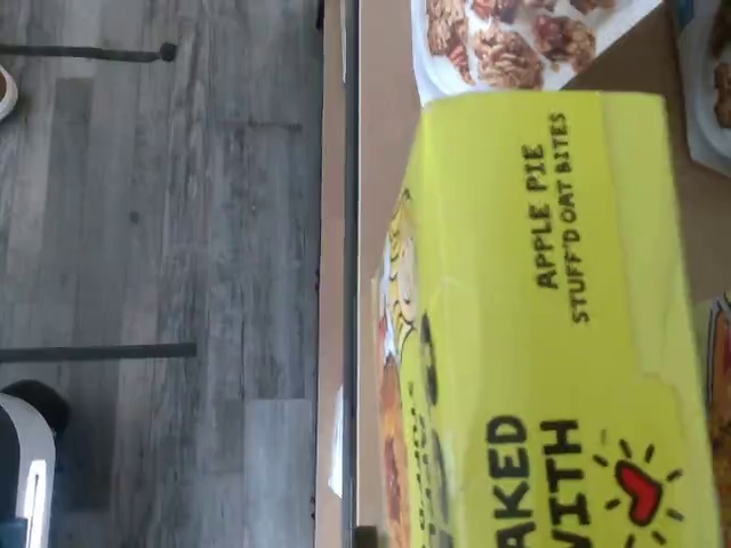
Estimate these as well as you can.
**Which one is more distant from the lens: pixel 130,477 or pixel 600,27? Return JSON.**
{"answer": "pixel 130,477"}

**Work out how far pixel 131,158 is from the camera's viewpoint. [centimeters] Return JSON.**
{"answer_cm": 103.9}

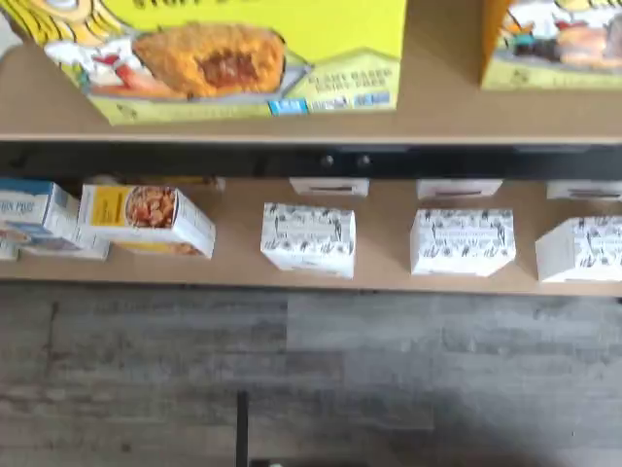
**Which one is more distant from the lens: pixel 366,82 or pixel 583,230? Return JSON.**
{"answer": "pixel 583,230"}

**Work out how far pixel 573,323 is from the camera's viewpoint. [centimeters] Return JSON.**
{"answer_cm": 96.9}

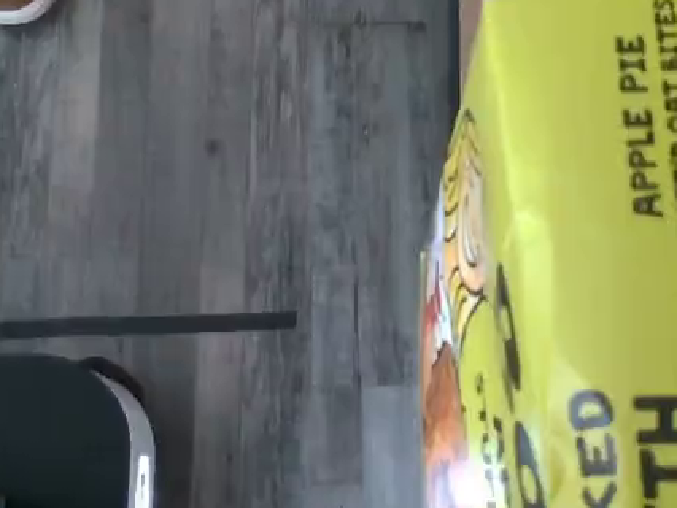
**Work out how far pixel 34,237 is from the camera's viewpoint. [centimeters] Return JSON.**
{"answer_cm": 105.3}

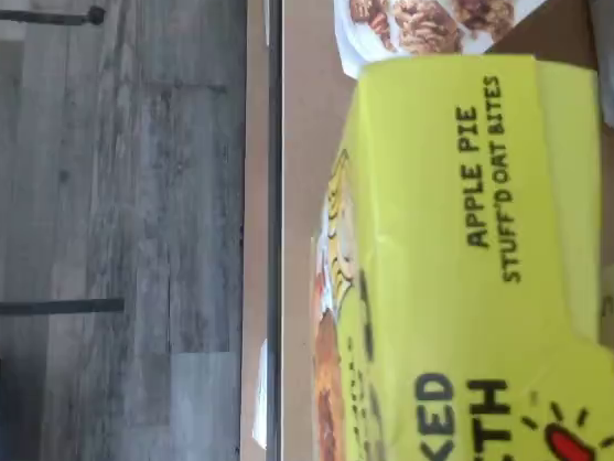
**Work out how far pixel 21,49 is from the camera's viewpoint. [centimeters] Return JSON.**
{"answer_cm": 105.6}

